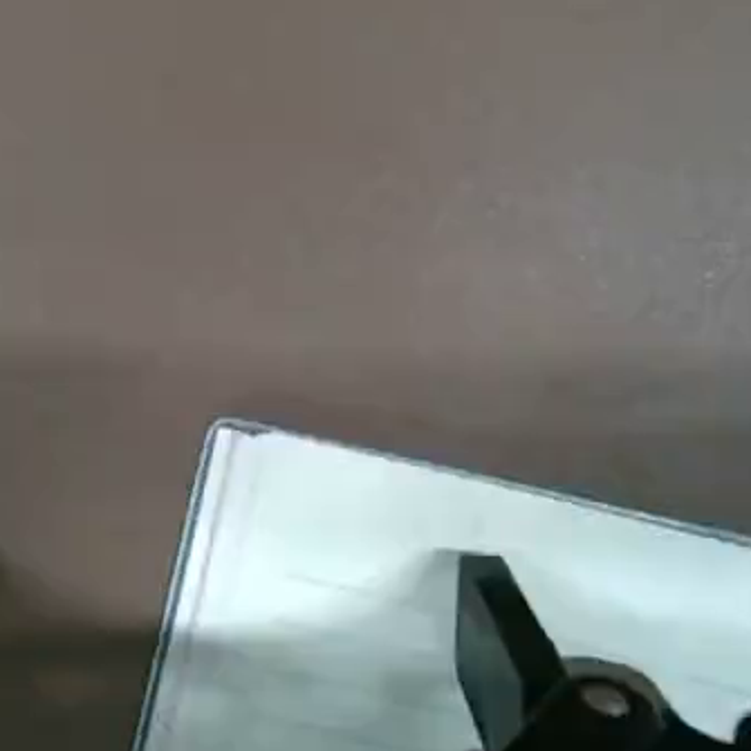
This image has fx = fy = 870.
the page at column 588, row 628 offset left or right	63 millimetres to the right
